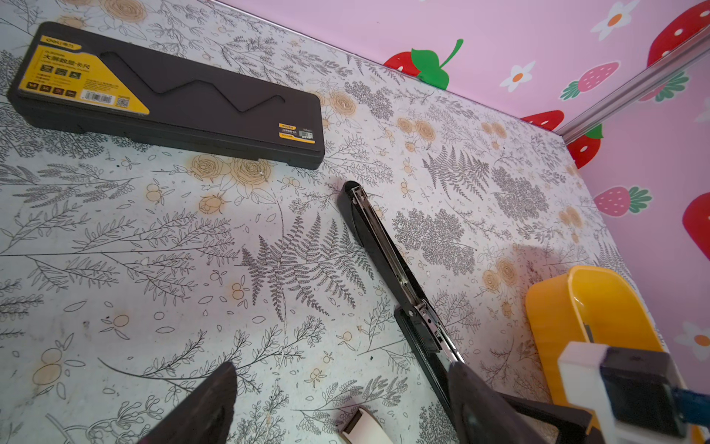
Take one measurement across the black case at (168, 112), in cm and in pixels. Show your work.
Real size ≈ 9.0 cm
Opposite edges: (160, 145), (183, 58)
Size in pixels = √((183 − 160)² + (145 − 58)²) = 90 px
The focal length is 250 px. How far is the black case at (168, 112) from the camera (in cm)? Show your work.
Distance = focal length × real size / size in pixels = 250 × 9.0 / 90 = 25.0 cm
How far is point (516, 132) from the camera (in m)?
0.539
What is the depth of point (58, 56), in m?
0.205
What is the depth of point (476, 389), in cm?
7.5
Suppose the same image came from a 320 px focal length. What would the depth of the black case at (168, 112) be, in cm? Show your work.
Distance = focal length × real size / size in pixels = 320 × 9.0 / 90 = 32.0 cm
